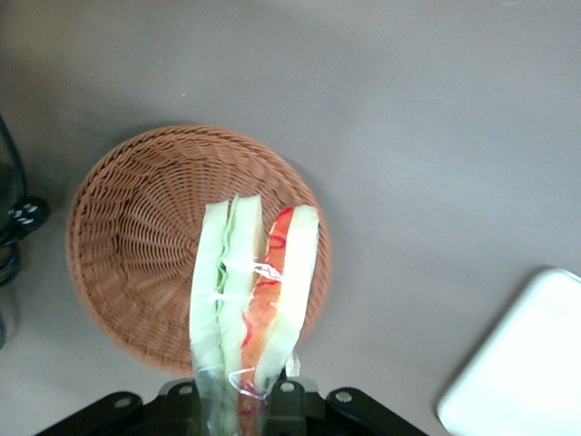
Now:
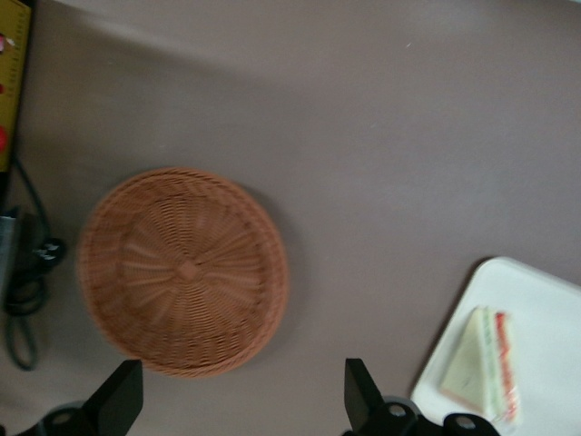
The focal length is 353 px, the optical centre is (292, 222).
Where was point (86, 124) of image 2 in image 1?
[83, 52]
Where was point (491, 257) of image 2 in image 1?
[550, 267]
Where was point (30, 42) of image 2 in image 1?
out of view
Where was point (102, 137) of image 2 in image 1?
[103, 72]
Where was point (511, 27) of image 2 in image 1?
out of view
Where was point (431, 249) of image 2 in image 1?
[488, 253]
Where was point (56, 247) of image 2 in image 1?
[35, 208]
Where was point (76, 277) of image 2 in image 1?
[60, 246]
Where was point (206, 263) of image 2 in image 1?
hidden
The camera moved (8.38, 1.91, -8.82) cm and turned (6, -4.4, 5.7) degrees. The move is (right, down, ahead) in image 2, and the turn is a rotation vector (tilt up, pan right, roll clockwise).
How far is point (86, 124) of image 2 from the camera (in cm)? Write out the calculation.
Same point in image 1: (83, 52)
Lens distortion: small
With the camera's turn undone = (83, 52) rotated by (-6, 4.4, -5.7) degrees = (113, 120)
Shift in x = 113 − 86 = 27 px
Pixels from centre = 113 − 292 = -179 px
Depth = (focal length × move right − pixels from centre × move ahead) ÷ shift = (353 × 8.38 − (-179) × (-8.82)) ÷ 27 = (2958.14 − 1578.78) ÷ 27 = 1379.36 ÷ 27 = 51.1 cm
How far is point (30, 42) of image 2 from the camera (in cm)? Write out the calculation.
Same point in image 1: out of view, so can't triangulate
Estimated depth ≈ 49.5 cm
